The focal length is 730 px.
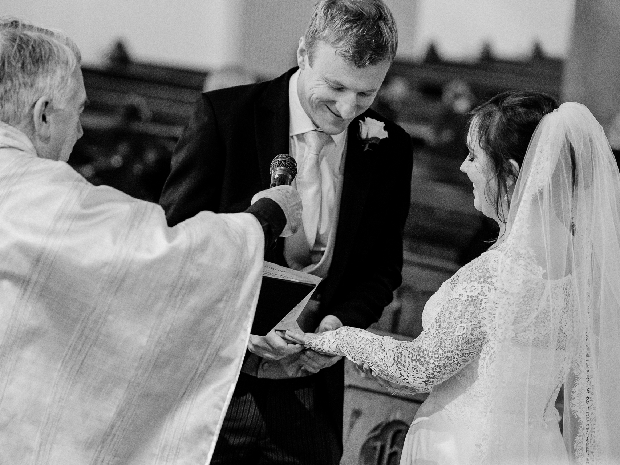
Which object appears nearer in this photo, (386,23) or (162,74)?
(386,23)

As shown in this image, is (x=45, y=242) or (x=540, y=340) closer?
(x=45, y=242)

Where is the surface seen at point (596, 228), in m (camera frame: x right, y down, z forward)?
(0.87, -0.01, 2.24)

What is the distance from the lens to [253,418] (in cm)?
248

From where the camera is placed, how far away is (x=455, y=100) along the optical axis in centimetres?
514

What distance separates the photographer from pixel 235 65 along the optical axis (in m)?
5.50

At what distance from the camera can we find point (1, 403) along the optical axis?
6.07 ft

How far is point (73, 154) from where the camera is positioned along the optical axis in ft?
18.3

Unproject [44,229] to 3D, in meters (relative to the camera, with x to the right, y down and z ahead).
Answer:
(-0.66, -0.01, 1.80)

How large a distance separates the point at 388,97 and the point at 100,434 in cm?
378

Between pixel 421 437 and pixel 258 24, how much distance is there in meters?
3.82

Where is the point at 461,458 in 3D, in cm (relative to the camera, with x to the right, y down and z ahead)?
(47, 70, 227)

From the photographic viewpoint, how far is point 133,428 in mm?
1935

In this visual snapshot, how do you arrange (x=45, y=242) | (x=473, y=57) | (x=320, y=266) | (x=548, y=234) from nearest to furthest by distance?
(x=45, y=242) → (x=548, y=234) → (x=320, y=266) → (x=473, y=57)

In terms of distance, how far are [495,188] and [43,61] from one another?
1402mm

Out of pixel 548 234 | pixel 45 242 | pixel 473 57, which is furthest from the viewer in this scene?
pixel 473 57

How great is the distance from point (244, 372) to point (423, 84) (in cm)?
322

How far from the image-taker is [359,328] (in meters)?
2.53

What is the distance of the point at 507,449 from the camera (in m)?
2.21

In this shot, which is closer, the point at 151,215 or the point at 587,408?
the point at 151,215

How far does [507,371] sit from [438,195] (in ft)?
10.2

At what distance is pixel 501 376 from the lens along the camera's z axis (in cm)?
218

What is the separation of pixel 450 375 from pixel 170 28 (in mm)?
4132
